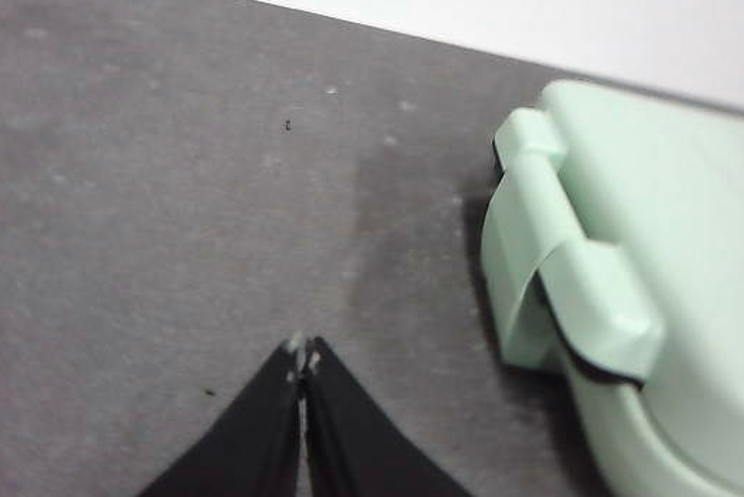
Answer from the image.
> lateral offset of the lid from the gripper fingers?
The horizontal offset in the image from the tool tip to the lid is 5.1 inches right.
> how far do the fingers have to go forward to get to the lid
The lid lies ahead of the gripper tips, along the gripper axis, by 5.7 inches.
